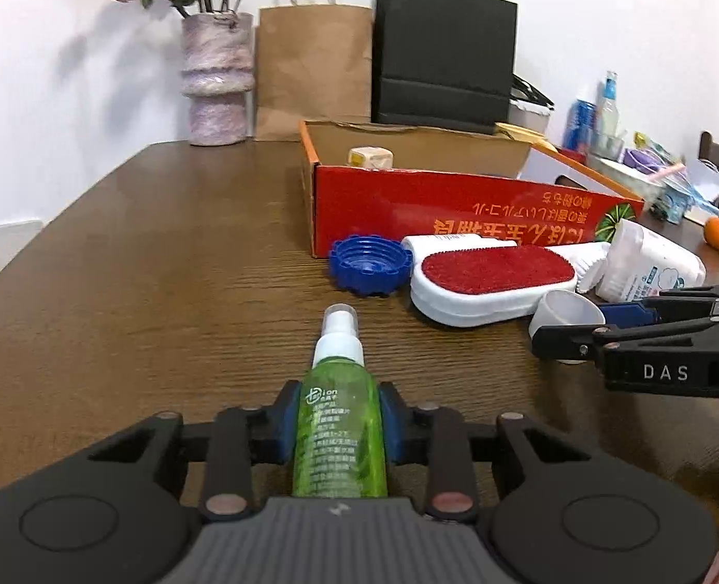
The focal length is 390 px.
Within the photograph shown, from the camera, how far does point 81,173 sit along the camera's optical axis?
0.67 metres

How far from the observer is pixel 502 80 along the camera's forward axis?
2.008 ft

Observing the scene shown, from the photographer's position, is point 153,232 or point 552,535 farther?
point 153,232

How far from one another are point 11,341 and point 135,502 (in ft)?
0.73

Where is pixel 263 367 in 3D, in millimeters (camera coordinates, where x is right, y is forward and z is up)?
(-49, 191, -39)

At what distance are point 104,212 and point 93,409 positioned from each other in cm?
28.6

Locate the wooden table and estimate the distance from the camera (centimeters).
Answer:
[161,288], 24.0 centimeters

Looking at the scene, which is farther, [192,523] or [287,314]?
[287,314]

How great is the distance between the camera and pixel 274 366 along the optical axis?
19.2 centimetres

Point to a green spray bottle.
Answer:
[340,438]

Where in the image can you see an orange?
[717, 233]

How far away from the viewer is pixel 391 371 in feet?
0.64

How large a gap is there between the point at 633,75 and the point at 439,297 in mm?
1033

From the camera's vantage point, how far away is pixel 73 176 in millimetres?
669

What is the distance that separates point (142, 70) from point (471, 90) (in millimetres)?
641

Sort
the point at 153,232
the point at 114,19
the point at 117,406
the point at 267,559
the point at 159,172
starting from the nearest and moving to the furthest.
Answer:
the point at 267,559
the point at 117,406
the point at 153,232
the point at 159,172
the point at 114,19

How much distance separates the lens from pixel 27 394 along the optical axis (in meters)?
0.15

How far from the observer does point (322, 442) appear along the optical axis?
0.11 m

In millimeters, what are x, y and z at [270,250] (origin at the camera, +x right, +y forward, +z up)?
(-69, 295, 33)

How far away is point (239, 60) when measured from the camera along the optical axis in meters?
0.54
